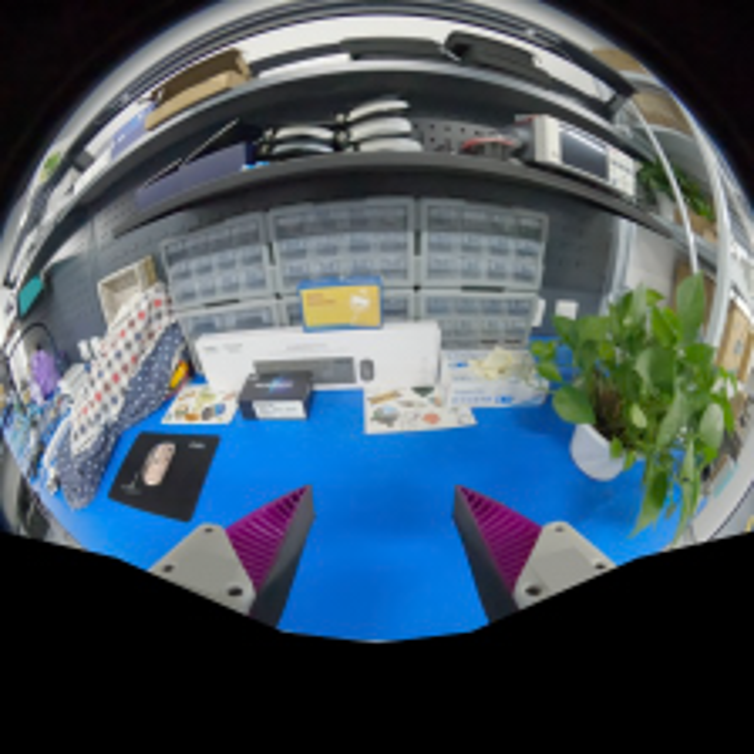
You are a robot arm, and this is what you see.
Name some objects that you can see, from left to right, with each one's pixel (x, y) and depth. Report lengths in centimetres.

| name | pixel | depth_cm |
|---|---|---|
| computer mouse | [156, 462] | 43.5 |
| black mouse pad | [180, 493] | 40.5 |
| dark blue box | [193, 173] | 35.7 |
| sticker sheet | [196, 402] | 62.1 |
| clear plastic drawer cabinet | [227, 260] | 53.9 |
| clear plastic drawer cabinet | [233, 318] | 61.1 |
| small black box | [284, 395] | 55.2 |
| yellow box | [338, 304] | 53.4 |
| clear plastic drawer cabinet | [371, 237] | 52.5 |
| clear plastic drawer cabinet | [398, 304] | 60.6 |
| sticker sheet | [408, 408] | 58.4 |
| clear plastic drawer cabinet | [462, 244] | 53.2 |
| clear plastic drawer cabinet | [466, 321] | 63.1 |

